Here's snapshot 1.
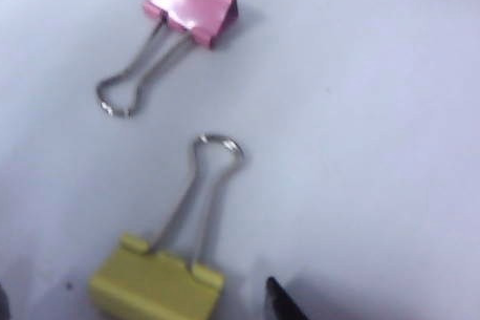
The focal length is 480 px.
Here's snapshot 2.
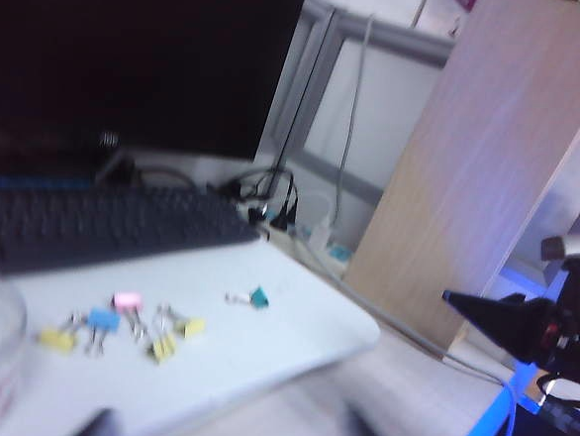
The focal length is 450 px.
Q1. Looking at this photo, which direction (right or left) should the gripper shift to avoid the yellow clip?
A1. right

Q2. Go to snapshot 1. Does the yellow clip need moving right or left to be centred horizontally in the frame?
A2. right

